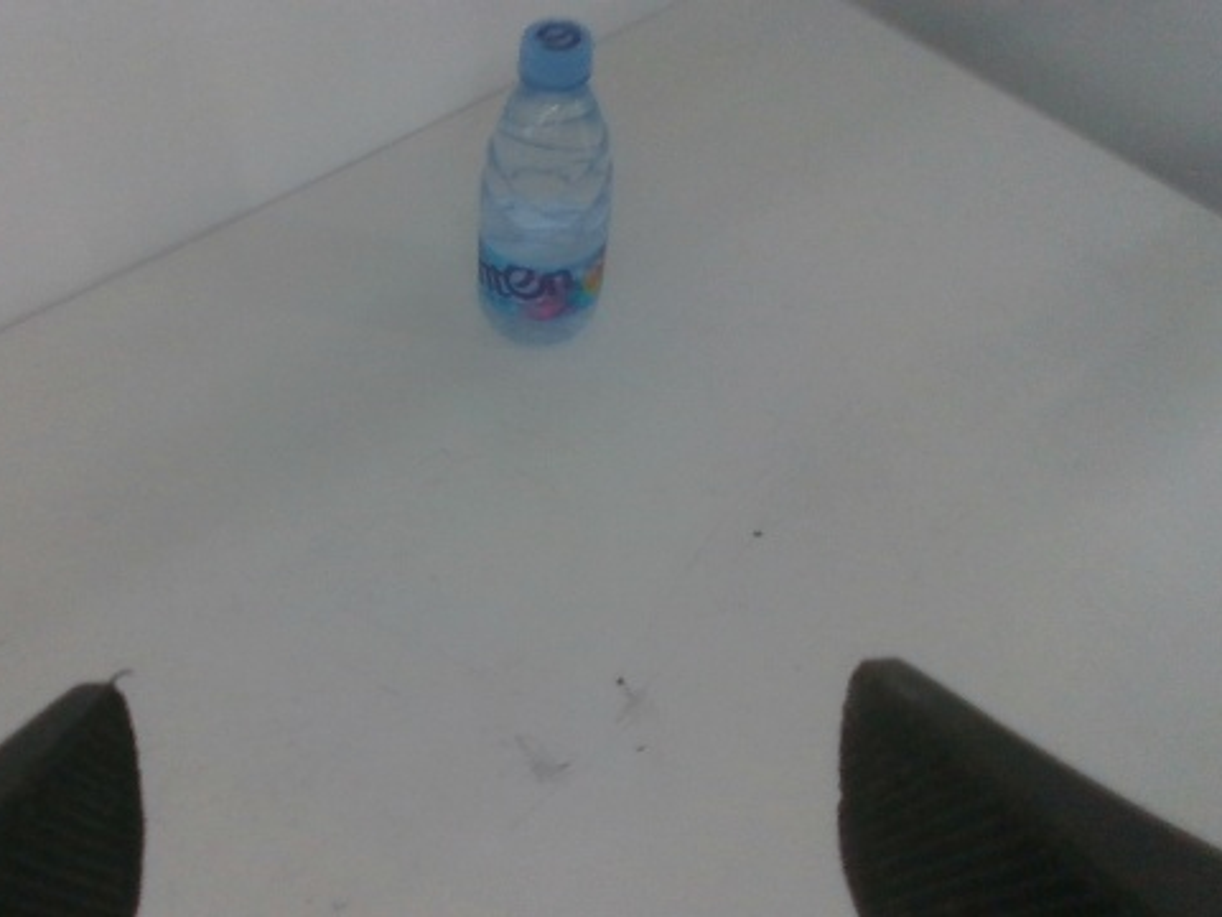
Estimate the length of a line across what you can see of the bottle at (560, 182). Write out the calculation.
Real size ≈ 6.1 cm
Endpoints: (482, 179), (609, 184)
Size in pixels = √((609 - 482)² + (184 - 179)²) = 127 px
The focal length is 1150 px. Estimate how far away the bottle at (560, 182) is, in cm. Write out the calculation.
Distance from the camera = focal length × real size / size in pixels = 1150 × 6.1 / 127 = 55.2 cm
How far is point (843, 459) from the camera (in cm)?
55.7
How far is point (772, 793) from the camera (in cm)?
46.0
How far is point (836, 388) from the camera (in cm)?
58.4
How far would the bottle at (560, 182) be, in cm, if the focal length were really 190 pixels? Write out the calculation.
Distance from the camera = focal length × real size / size in pixels = 190 × 6.1 / 127 = 9.1 cm
